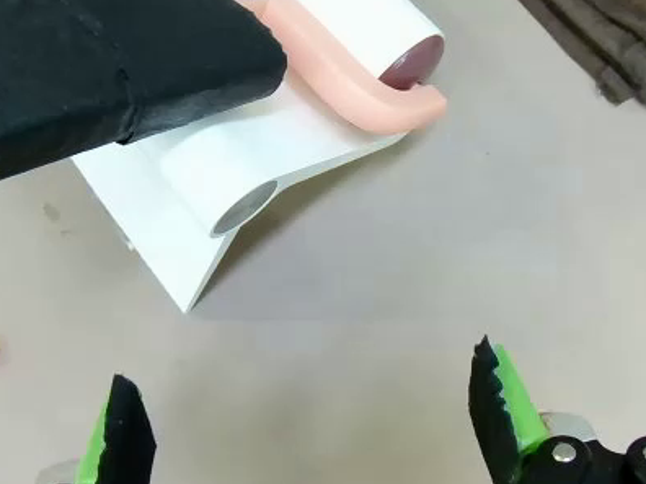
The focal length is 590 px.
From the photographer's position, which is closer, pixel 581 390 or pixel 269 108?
pixel 269 108

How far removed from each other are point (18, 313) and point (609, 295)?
0.265 metres

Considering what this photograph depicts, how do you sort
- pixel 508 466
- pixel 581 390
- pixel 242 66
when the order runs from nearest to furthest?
pixel 508 466 < pixel 242 66 < pixel 581 390

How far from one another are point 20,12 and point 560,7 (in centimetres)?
21.9

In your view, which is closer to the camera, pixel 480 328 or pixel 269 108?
pixel 269 108

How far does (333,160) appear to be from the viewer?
0.575 feet

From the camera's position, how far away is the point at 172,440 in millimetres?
240

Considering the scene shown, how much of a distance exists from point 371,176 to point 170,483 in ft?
0.522

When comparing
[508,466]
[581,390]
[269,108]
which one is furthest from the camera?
[581,390]

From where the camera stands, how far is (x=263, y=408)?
238 mm

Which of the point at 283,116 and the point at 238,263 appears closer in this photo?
the point at 283,116

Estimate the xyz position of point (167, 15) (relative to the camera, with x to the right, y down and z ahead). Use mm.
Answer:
(-37, -55, 132)

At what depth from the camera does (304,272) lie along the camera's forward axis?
0.241 metres

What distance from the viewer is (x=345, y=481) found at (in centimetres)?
23.4

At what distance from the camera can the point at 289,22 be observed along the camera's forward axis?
0.176 m

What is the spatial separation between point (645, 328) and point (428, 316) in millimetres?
98

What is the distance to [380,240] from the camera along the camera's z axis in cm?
24.0

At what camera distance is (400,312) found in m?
0.237

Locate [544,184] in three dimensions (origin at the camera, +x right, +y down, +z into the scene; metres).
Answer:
(0.094, -0.024, 0.237)

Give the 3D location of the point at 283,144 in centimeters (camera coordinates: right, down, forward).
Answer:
(-1.1, -2.7, 16.1)

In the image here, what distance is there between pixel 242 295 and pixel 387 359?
65 mm

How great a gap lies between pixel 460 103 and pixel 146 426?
0.182m

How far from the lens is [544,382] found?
9.08 inches
